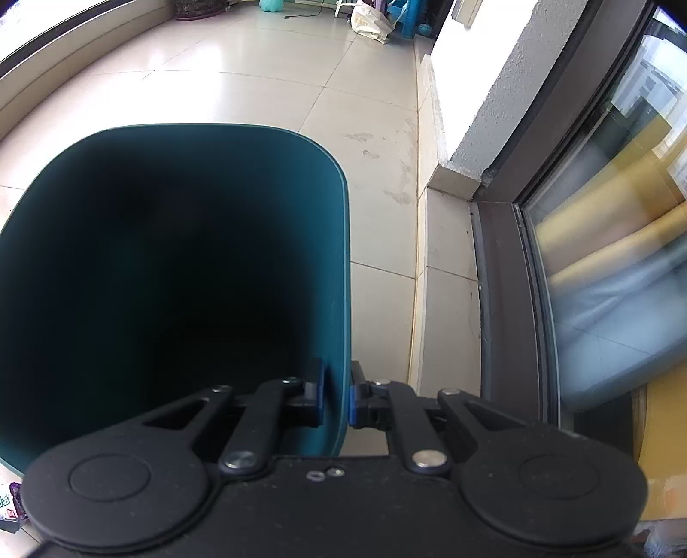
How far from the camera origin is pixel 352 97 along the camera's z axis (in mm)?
820

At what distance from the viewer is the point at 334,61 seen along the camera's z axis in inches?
37.69

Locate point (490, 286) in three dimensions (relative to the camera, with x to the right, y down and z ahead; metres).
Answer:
(0.258, -0.006, 0.507)

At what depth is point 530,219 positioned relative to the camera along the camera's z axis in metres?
0.445

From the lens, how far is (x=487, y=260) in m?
0.534

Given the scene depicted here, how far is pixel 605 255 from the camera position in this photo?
0.319 metres

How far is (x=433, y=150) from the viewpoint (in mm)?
670

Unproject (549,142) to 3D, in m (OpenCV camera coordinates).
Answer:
(0.329, -0.233, 0.382)

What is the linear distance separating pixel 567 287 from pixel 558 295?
18 mm

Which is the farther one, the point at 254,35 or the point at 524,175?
the point at 254,35

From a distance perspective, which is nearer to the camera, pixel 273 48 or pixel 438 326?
pixel 438 326

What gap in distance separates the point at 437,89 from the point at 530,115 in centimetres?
48.2

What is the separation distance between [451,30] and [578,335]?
1.041m

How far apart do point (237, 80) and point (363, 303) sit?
79.8 centimetres

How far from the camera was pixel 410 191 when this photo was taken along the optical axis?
0.654m

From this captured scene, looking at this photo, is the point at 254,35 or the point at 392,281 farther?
the point at 254,35

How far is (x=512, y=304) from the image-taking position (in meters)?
0.437
